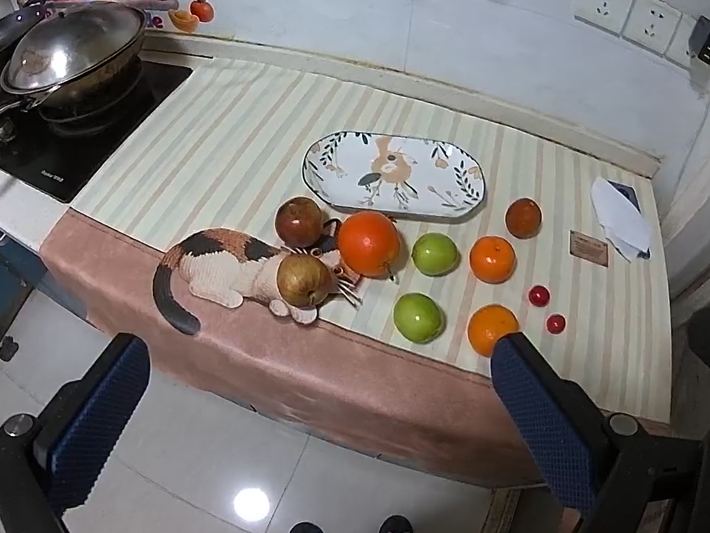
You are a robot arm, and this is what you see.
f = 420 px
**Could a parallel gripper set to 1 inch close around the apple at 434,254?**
No

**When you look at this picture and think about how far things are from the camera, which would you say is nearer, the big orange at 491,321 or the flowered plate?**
big orange

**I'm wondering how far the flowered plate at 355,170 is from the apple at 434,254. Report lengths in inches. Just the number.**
7.8

